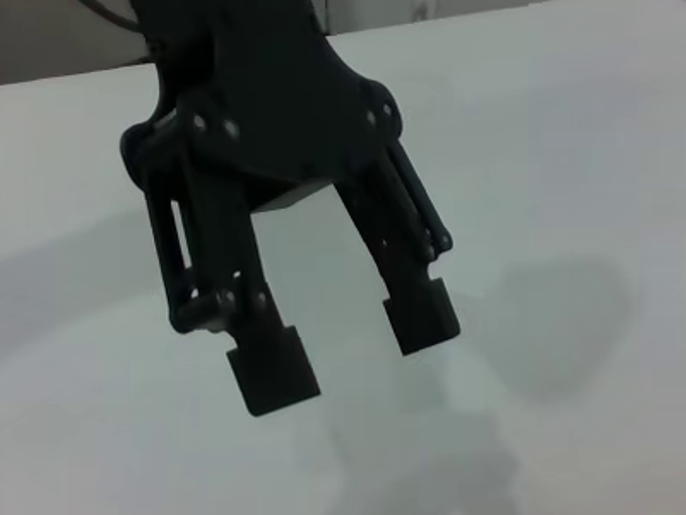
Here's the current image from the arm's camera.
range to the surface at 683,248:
52.0 centimetres
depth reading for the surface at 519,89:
65.1 centimetres
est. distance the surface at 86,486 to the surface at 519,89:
38.2 centimetres
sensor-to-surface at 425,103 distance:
63.9 centimetres
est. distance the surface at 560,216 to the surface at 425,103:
13.7 centimetres
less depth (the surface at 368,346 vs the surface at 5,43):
The surface at 368,346
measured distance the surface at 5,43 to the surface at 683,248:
165.4 centimetres
